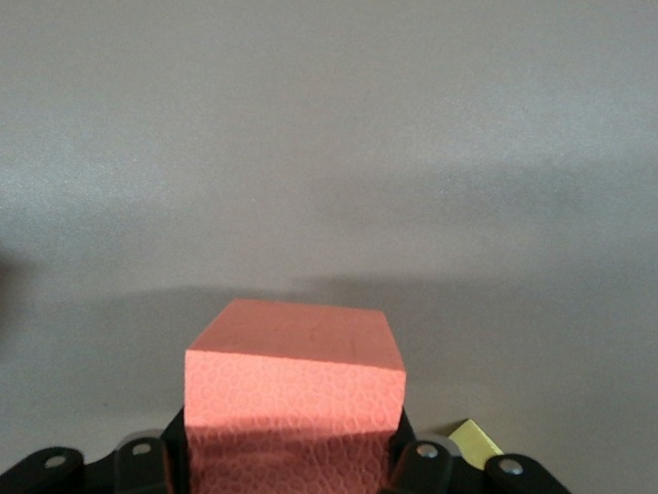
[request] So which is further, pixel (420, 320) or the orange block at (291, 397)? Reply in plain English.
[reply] Given pixel (420, 320) and the orange block at (291, 397), the farther one from the lens is pixel (420, 320).
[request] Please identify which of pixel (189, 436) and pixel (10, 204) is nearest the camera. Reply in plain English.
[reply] Of pixel (189, 436) and pixel (10, 204), the lower depth value goes to pixel (189, 436).
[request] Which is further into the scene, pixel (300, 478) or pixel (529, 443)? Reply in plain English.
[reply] Depth comparison of pixel (300, 478) and pixel (529, 443): the farther is pixel (529, 443).
